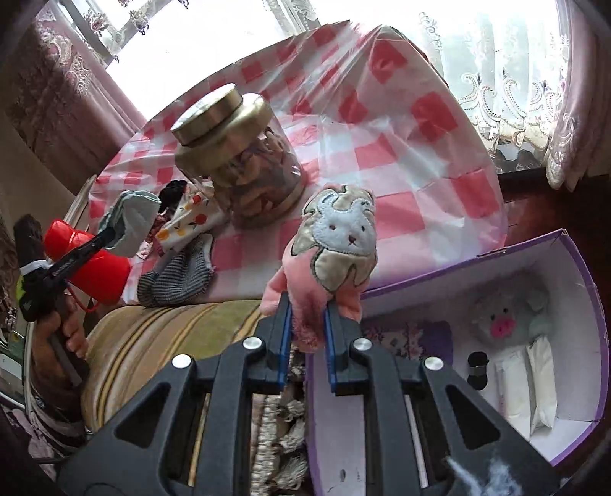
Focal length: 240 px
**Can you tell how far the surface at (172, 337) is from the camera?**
I'd say 19.8 cm.

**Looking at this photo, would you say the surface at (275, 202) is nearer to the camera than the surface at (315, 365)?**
No

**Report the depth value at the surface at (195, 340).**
19.0 cm from the camera.

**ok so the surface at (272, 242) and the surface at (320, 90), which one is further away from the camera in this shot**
The surface at (320, 90), it's more distant.

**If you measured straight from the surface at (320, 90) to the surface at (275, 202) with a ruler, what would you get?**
Best guess: 27.0 cm.

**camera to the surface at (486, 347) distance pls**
The depth is 20.4 cm.

